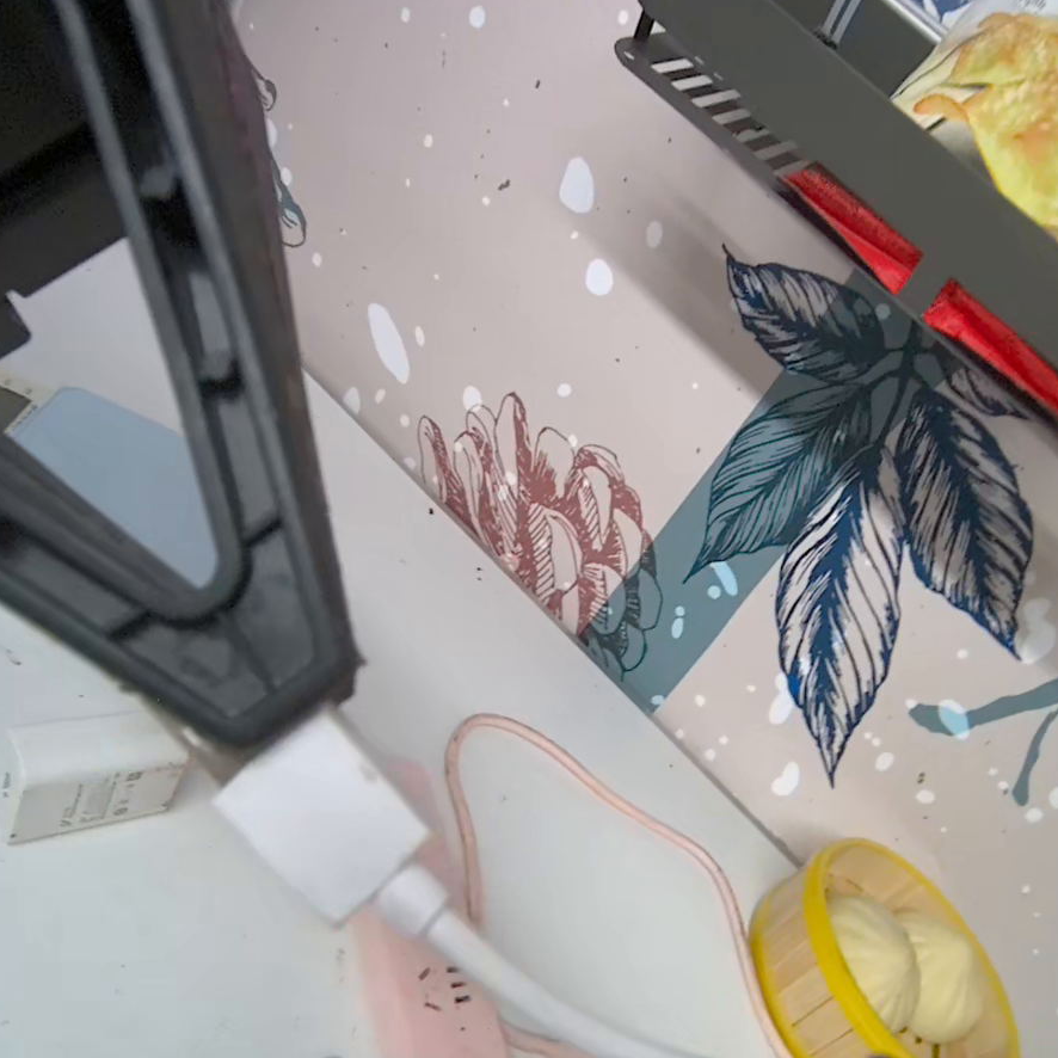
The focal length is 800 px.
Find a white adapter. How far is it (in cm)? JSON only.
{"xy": [99, 769], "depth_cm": 31.6}
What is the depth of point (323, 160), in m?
0.672
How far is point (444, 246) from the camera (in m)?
0.650
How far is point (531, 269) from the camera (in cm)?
62.9
